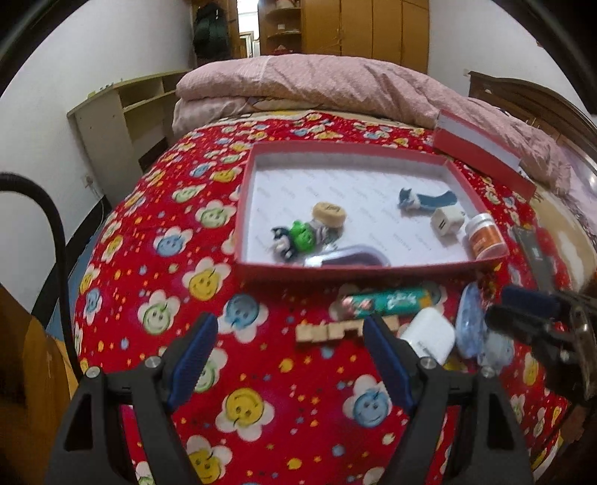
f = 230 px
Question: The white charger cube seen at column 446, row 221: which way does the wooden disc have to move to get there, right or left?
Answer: Right.

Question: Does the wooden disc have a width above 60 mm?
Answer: No.

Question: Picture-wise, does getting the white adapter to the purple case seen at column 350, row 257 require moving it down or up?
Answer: Up.

